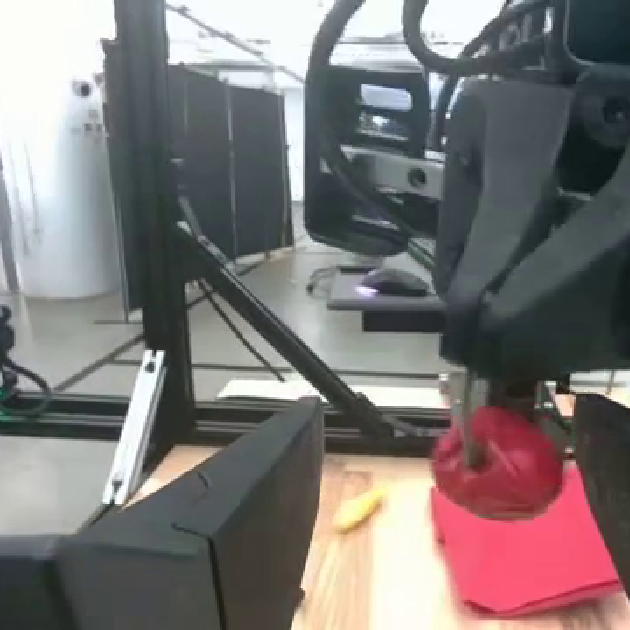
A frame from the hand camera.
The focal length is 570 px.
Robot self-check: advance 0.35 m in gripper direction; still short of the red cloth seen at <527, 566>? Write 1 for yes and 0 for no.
0
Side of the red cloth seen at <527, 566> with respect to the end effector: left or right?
Easy: right.
